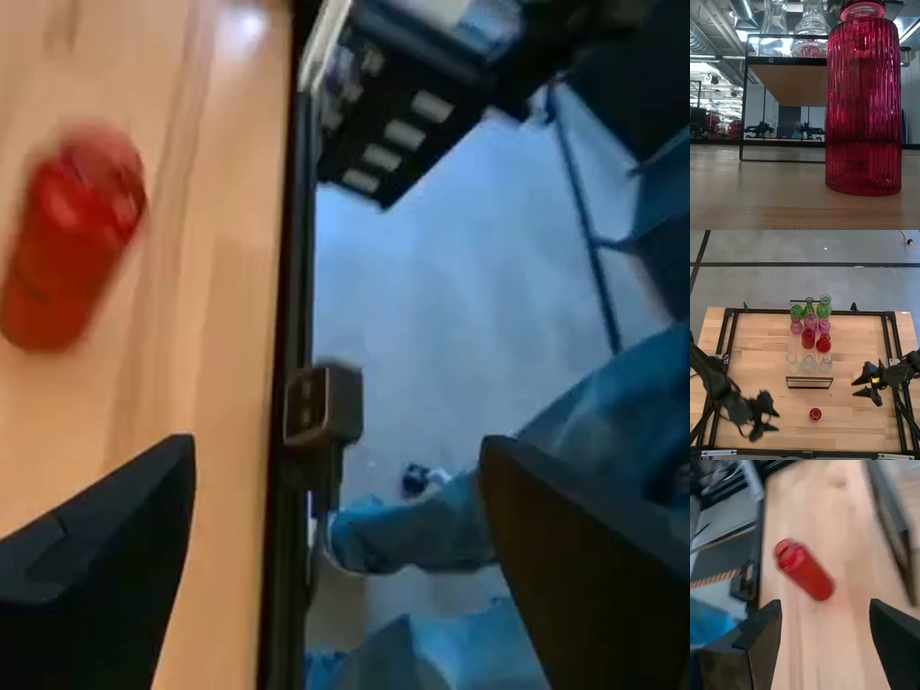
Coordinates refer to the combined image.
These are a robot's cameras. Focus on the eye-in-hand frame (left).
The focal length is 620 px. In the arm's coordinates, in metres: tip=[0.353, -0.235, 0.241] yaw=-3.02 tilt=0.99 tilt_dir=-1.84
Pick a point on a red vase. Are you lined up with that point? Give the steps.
Red vase: pixel (70, 238)
Spot straight below the gripper: (43, 619)
Error right in the picture ≈ -0.037 m, after correcting for the viewing angle (in raw pixels, the point is right of the landing spot)
Error up in the picture ≈ 0.132 m
Picture right, in the arm's axes = (cos(yaw), sin(yaw)) = (cos(-3.02), sin(-3.02)) = (-0.993, -0.121)
Picture up, in the arm's axes = (-sin(yaw), cos(yaw)) = (0.121, -0.993)
Move = error right × picture right + error up × picture up = -0.037 × (-0.993, -0.121) + 0.132 × (0.121, -0.993) = (0.053, -0.127) m
Goal = tip + move = (0.353, -0.235) + (0.053, -0.127) = (0.406, -0.362) m
Distance to move = √(0.053² + (-0.127)²) = 0.138 m
Lined up (within 0.02 m)? 0.138 ≥ 0.02, so no
